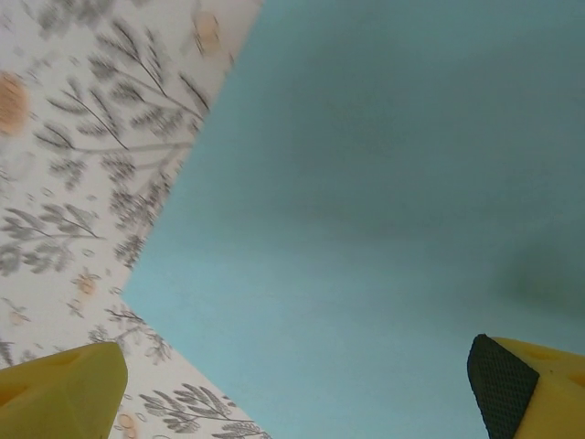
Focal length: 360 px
Do you think the spot at (493,367) or the sheet at (384,183) is closer to the camera? Answer: spot at (493,367)
distance from camera to the spot at (442,251) in metres? Just the number. Answer: 0.114
Say how far the sheet at (384,183) is from the spot at (324,117). Report lengths in metres. Just the number. Answer: 0.030
Tell me how far it is between the spot at (532,166) and the spot at (371,167). Report lengths in metres. Just the number. Answer: 0.046
